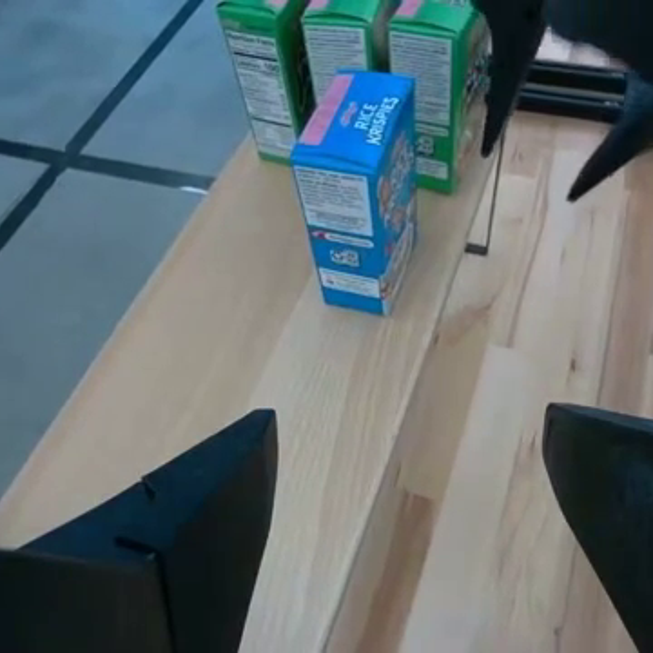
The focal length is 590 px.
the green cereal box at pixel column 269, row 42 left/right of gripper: left
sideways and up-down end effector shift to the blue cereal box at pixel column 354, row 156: left 1.0 centimetres; up 3.9 centimetres
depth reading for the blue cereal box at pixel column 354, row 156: 27.3 centimetres
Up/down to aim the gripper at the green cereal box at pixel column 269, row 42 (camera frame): up
